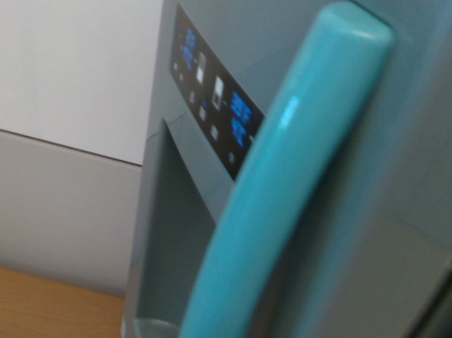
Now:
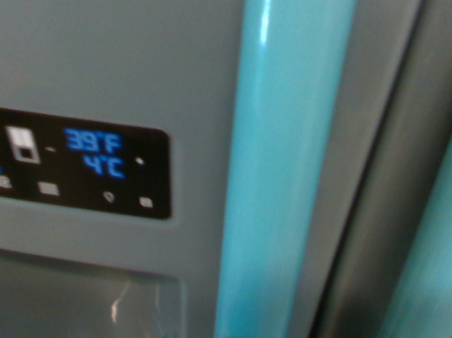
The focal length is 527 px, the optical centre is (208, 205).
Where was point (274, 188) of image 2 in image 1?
out of view
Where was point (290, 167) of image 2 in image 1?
out of view
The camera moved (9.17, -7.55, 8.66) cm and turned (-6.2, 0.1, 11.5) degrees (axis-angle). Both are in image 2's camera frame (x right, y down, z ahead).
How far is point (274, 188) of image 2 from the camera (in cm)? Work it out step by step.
Same point in image 1: out of view, so can't triangulate
Estimated depth ≈ 12.9 cm
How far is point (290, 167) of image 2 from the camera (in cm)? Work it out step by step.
Same point in image 1: out of view, so can't triangulate
Estimated depth ≈ 12.6 cm
